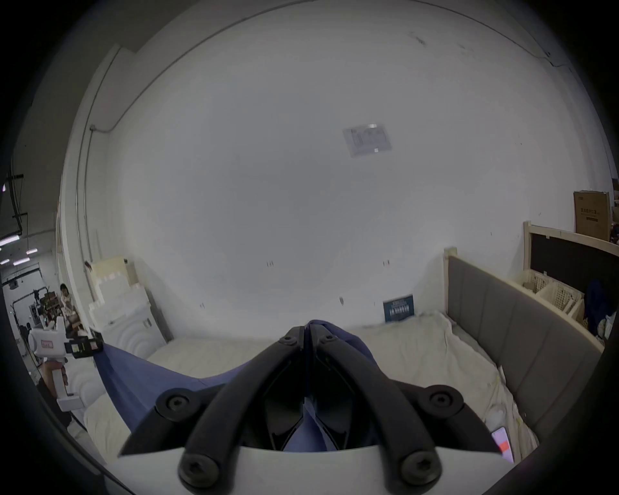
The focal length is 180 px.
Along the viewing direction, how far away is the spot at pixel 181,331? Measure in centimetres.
122 cm

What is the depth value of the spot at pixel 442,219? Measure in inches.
31 in

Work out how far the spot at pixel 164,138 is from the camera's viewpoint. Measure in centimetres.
94 cm

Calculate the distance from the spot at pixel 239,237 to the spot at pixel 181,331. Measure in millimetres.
1089 mm

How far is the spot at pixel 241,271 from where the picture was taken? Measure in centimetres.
100 cm

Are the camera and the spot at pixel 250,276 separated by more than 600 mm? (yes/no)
yes

